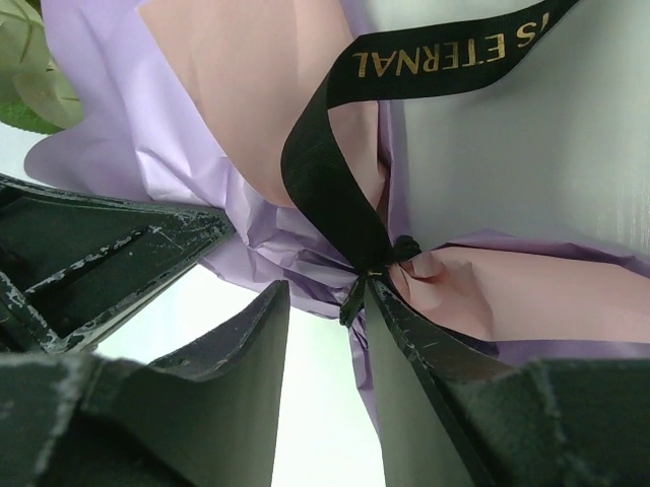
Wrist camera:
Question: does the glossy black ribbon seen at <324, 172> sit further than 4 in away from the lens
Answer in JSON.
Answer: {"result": true}

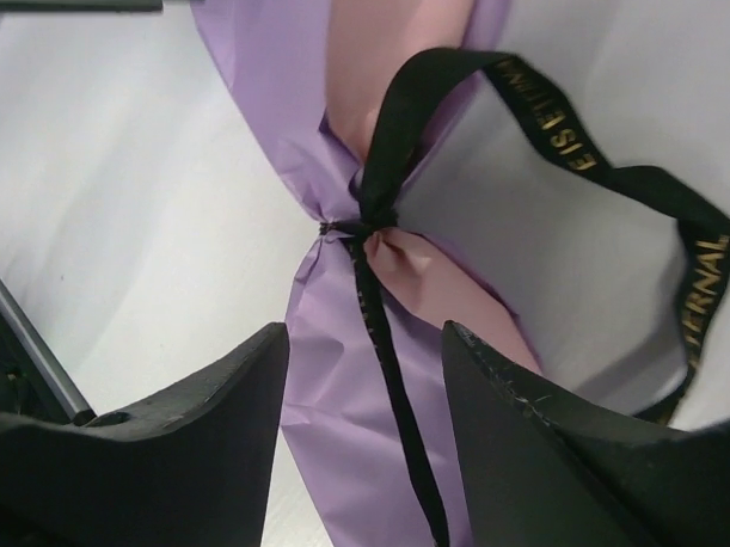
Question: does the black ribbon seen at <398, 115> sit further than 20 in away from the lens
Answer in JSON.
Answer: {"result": false}

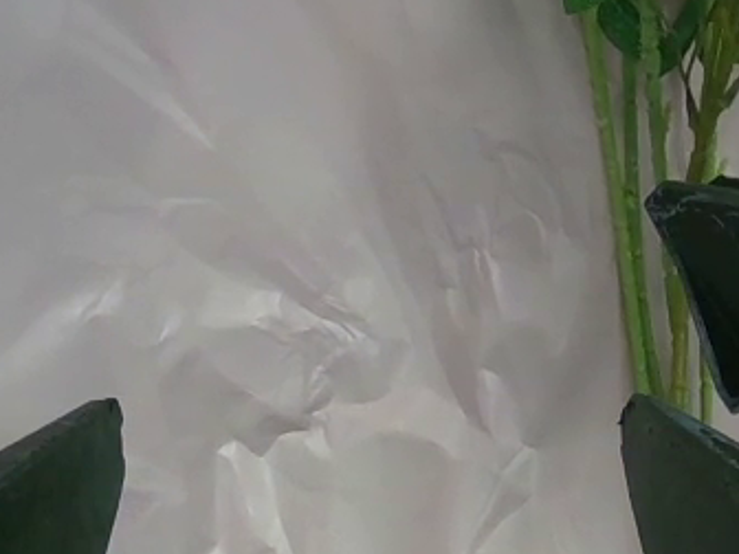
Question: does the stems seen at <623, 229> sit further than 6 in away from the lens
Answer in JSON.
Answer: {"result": true}

